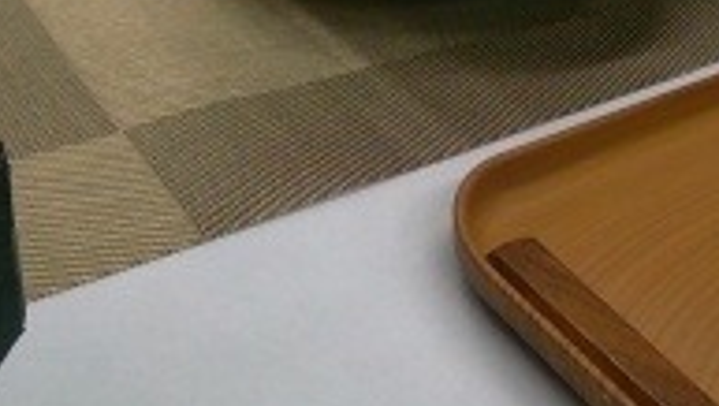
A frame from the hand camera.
Query: Which is farther out, the spot at pixel x=717, y=24 or the spot at pixel x=61, y=221?
Result: Of the two, the spot at pixel x=717, y=24 and the spot at pixel x=61, y=221, the farther is the spot at pixel x=717, y=24.
Query: Which is farther out, the spot at pixel x=575, y=24 or the spot at pixel x=150, y=210?
Result: Of the two, the spot at pixel x=575, y=24 and the spot at pixel x=150, y=210, the farther is the spot at pixel x=575, y=24.
Query: Which is farther out, the spot at pixel x=117, y=404 or the spot at pixel x=396, y=251?
Result: Of the two, the spot at pixel x=117, y=404 and the spot at pixel x=396, y=251, the farther is the spot at pixel x=396, y=251.
Query: the depth at the spot at pixel x=262, y=340, in centimetres?
Result: The distance from the camera to the spot at pixel x=262, y=340 comes out to 18.0 cm.
Query: how far is it the spot at pixel x=717, y=24 to the spot at pixel x=262, y=340
[centimetres]
Result: From the spot at pixel x=717, y=24 to the spot at pixel x=262, y=340 it is 25.3 cm.
Query: Compute the norm of the vector from the spot at pixel x=396, y=251 to the spot at pixel x=575, y=24. [centimetres]
Result: Between the spot at pixel x=396, y=251 and the spot at pixel x=575, y=24, the distance is 15.8 cm.
